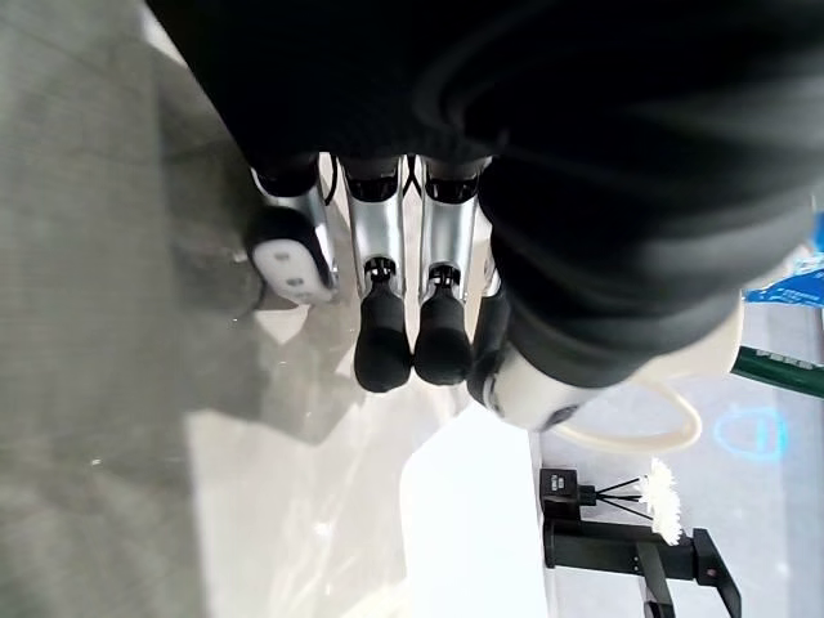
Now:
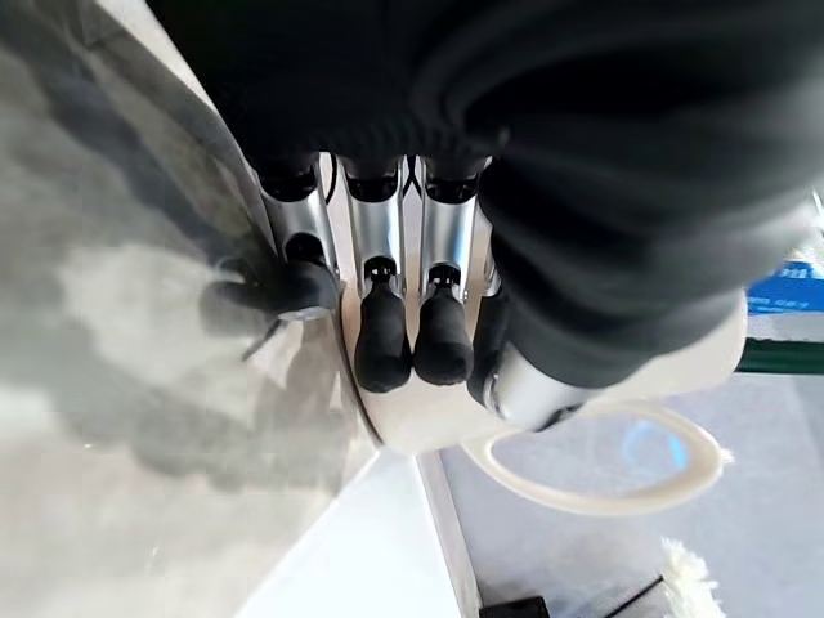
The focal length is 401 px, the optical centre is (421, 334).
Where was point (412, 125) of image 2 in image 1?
on the gripper
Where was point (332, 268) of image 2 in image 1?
on the gripper
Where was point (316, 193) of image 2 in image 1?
on the gripper
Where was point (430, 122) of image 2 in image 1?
on the gripper
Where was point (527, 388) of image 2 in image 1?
on the gripper
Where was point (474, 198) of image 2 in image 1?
on the gripper
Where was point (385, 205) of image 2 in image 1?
on the gripper
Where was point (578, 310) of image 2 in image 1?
on the gripper
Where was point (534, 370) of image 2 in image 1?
on the gripper
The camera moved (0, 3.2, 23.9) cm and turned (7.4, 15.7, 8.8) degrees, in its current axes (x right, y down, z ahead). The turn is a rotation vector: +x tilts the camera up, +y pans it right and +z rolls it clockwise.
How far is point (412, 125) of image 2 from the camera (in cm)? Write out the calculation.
In image 1: it moves with the camera, so can't triangulate
Depth by eye ≈ 6.4 cm
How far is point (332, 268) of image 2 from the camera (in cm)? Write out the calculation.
In image 1: it moves with the camera, so can't triangulate
Depth by eye ≈ 11.6 cm
